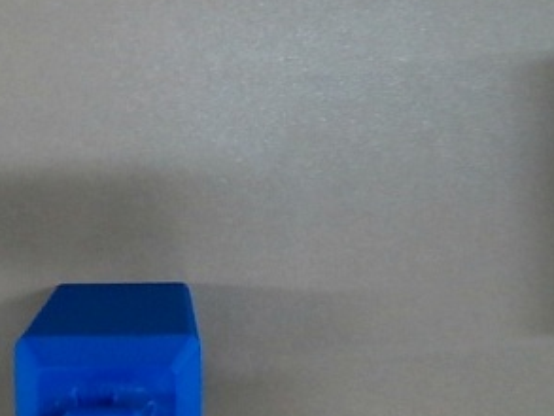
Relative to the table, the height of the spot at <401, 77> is 0.000 meters.
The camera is 0.244 meters above the table.
